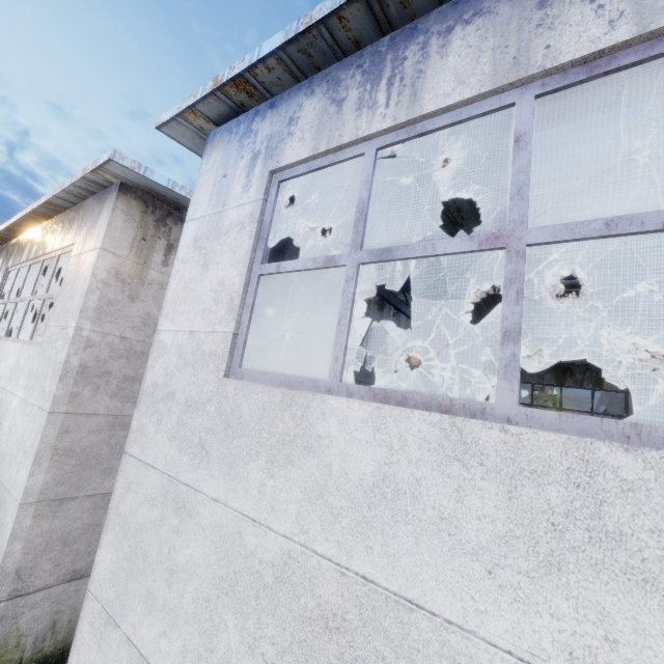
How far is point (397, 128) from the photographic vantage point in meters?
2.59

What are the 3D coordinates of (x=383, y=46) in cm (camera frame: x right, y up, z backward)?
(44, 246, -285)

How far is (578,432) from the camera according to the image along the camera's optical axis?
1.54 metres

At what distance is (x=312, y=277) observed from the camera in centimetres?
586

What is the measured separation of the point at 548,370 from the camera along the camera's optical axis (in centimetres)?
1528

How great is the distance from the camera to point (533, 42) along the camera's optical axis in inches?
81.7

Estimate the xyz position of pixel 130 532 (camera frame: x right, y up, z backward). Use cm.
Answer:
(-194, -193, -319)

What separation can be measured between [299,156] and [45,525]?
6527 millimetres

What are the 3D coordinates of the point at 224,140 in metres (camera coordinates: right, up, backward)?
(-1.31, 2.34, -4.05)

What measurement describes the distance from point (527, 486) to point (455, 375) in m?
12.6

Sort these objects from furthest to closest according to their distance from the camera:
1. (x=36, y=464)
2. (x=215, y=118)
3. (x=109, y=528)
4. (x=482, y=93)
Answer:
(x=36, y=464) → (x=215, y=118) → (x=109, y=528) → (x=482, y=93)

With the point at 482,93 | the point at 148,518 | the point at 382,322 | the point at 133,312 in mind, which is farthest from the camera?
the point at 382,322

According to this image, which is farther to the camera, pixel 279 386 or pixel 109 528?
pixel 109 528

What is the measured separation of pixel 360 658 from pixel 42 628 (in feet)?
21.0

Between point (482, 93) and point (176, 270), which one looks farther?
point (176, 270)

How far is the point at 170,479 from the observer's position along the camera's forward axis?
120 inches

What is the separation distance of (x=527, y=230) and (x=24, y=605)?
7.97 metres

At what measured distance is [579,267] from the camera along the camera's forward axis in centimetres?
774

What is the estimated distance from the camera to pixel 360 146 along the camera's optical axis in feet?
9.17

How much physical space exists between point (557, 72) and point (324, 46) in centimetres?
203

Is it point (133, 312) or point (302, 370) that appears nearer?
point (302, 370)

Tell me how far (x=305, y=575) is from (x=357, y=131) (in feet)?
10.8

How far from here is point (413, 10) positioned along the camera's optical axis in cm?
264
